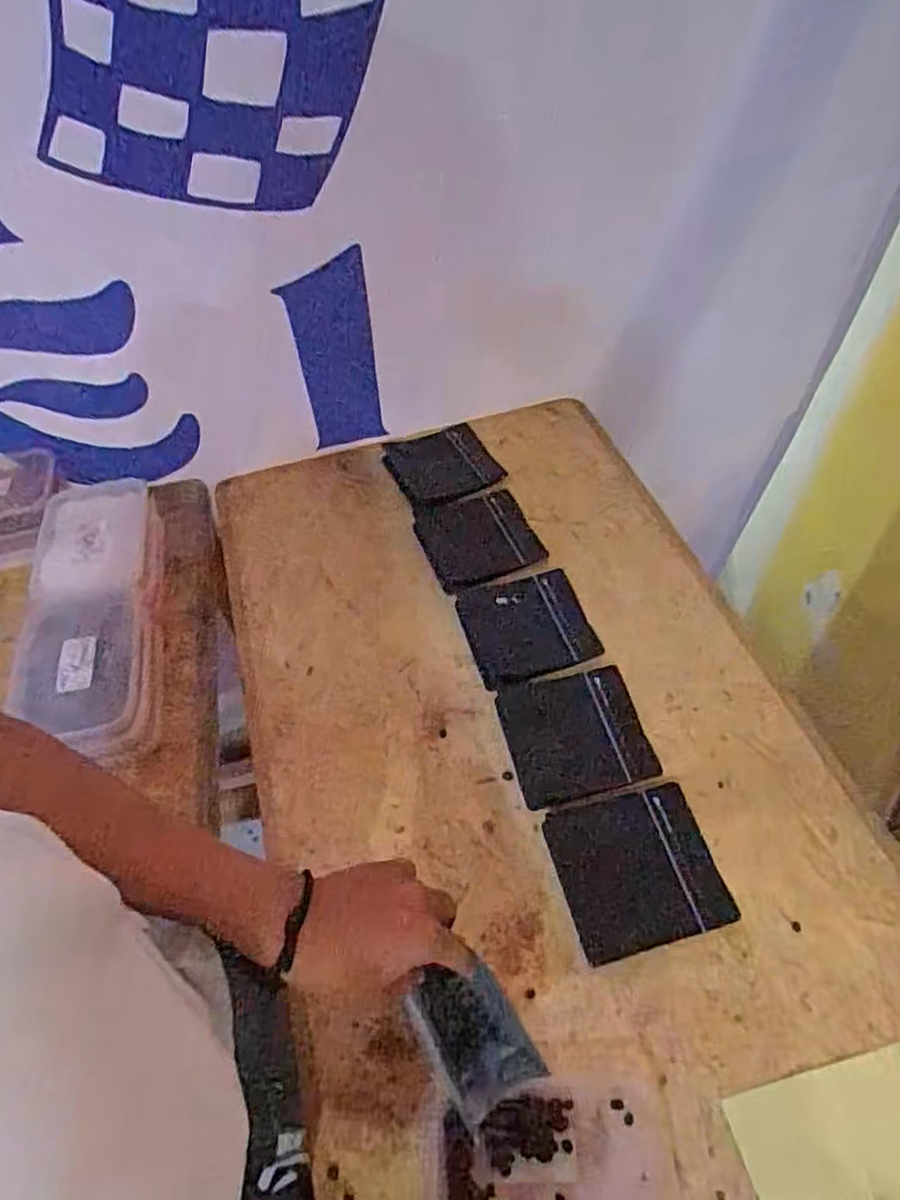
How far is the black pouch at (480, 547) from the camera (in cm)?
90.4
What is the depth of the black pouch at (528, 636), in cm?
81.1
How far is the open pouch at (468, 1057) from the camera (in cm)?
50.2
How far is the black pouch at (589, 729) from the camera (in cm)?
72.5
